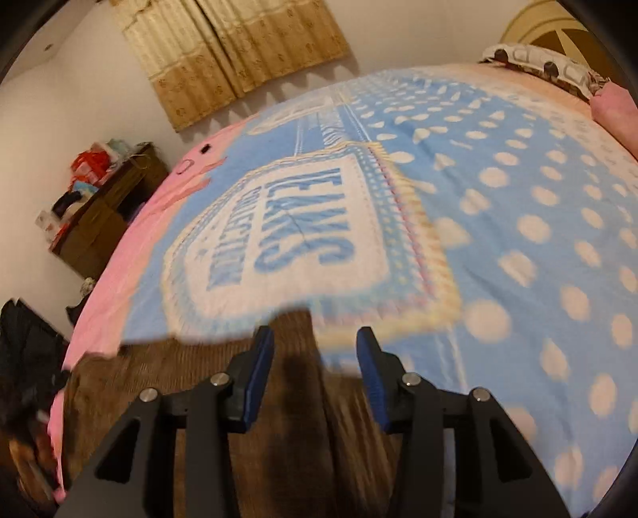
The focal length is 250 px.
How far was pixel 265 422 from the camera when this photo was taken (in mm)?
124

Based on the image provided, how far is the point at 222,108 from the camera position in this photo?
155.1cm

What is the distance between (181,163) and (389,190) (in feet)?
2.94

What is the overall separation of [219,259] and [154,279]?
131 mm

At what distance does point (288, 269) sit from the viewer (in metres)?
0.21

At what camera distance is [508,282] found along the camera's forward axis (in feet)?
0.41

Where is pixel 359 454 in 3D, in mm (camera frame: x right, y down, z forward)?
(25, 94, 99)

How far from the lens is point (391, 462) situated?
90 mm

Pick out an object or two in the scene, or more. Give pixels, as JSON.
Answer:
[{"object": "blue polka-dot blanket", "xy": [518, 207]}]

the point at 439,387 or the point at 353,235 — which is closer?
the point at 439,387

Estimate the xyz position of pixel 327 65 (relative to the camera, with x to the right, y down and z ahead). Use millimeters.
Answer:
(120, -1526, 1323)

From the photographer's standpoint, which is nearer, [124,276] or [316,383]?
[316,383]

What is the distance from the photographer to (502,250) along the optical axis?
5.52 inches

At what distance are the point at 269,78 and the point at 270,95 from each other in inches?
6.97

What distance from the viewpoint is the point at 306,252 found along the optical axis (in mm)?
214

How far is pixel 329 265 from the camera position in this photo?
19.7 centimetres

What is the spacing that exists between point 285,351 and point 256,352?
0.07 metres

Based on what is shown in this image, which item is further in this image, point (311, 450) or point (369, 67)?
point (369, 67)
